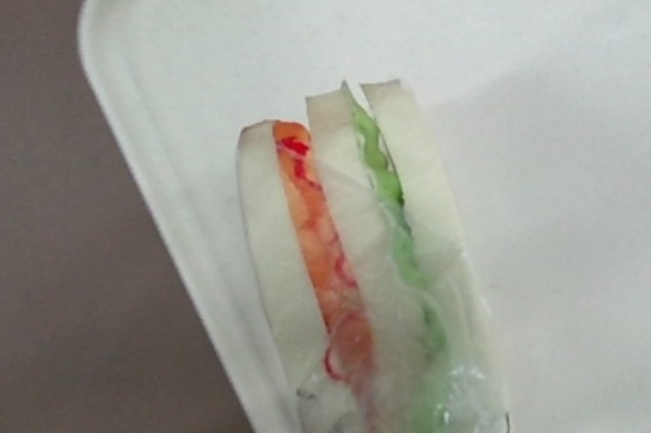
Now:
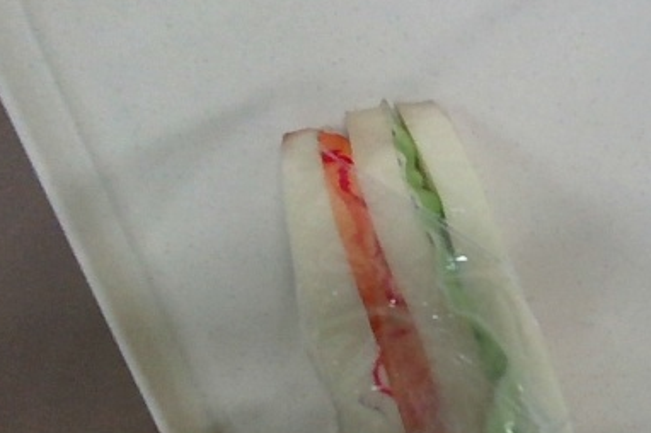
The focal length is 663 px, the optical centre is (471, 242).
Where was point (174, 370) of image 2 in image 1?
[241, 339]
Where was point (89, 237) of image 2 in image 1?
[176, 237]
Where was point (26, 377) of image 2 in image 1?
[122, 350]
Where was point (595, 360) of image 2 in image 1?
[566, 317]
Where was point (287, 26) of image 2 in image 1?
[328, 73]
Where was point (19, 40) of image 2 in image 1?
[124, 88]
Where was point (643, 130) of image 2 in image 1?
[593, 142]
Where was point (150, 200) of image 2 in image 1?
[223, 206]
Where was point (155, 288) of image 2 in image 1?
[227, 275]
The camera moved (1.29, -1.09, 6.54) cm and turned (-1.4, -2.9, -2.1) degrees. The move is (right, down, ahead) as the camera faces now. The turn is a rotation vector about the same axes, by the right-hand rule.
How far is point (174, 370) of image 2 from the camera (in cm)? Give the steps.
Match in image 1: (241, 339)
Lens distortion: small
Without the rotation = (241, 339) rotated by (1.4, 2.9, 2.1) degrees = (276, 313)
Parallax in x = 276 - 174 = 102 px
Pixels from centre = 276 - 471 = -195 px
Depth = (focal length * move right - pixels from centre * move ahead) / parallax = (663 * 1.29 - (-195) * 6.54) / 102 = (855.27 - (-1275.3)) / 102 = 2130.57 / 102 = 20.9 cm
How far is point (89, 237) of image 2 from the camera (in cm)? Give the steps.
Match in image 1: (176, 237)
Lens distortion: small
Without the rotation = (176, 237) rotated by (1.4, 2.9, 2.1) degrees = (216, 211)
Parallax in x = 216 - 89 = 127 px
Pixels from centre = 216 - 471 = -255 px
Depth = (focal length * move right - pixels from centre * move ahead) / parallax = (663 * 1.29 - (-255) * 6.54) / 127 = (855.27 - (-1667.7)) / 127 = 2522.97 / 127 = 19.9 cm
